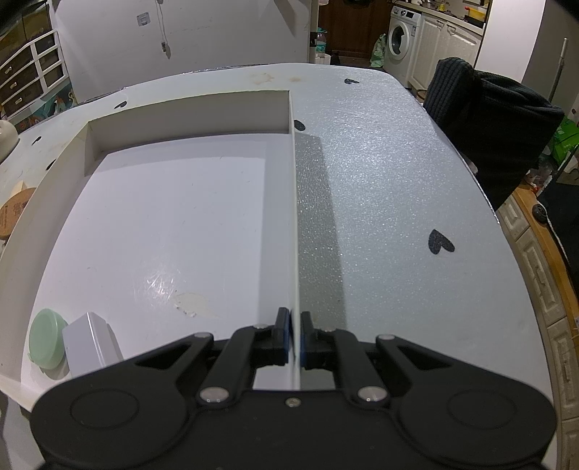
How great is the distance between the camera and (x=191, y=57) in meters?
0.84

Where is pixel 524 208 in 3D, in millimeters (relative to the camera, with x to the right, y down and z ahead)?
(1144, -216, 974)

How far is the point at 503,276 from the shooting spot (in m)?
0.19

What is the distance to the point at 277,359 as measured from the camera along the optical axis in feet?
0.29

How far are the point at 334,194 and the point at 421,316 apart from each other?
12.8 centimetres

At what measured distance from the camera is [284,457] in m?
0.04

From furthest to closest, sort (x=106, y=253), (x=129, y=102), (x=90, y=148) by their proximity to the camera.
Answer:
1. (x=129, y=102)
2. (x=90, y=148)
3. (x=106, y=253)

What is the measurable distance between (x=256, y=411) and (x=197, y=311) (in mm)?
137

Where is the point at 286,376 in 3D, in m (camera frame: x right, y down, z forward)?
(-0.006, 0.069, 0.137)

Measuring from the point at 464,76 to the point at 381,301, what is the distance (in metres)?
0.36

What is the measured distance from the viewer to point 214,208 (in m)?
0.22

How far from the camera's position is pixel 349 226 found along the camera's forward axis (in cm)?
21.6

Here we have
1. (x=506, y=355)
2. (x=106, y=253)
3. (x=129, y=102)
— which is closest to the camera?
(x=506, y=355)

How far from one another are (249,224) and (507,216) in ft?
4.90

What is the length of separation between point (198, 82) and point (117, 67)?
0.89m

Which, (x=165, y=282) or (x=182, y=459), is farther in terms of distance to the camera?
(x=165, y=282)

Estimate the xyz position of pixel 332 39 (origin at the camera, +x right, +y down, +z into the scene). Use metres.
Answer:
(0.400, -2.315, 2.254)

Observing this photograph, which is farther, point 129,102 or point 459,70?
point 129,102

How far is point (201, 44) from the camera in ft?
2.61

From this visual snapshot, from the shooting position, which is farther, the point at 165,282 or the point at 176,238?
the point at 176,238

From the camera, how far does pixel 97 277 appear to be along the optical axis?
0.18m

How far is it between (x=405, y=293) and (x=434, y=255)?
0.05m

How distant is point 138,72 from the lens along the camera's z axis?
2.743ft
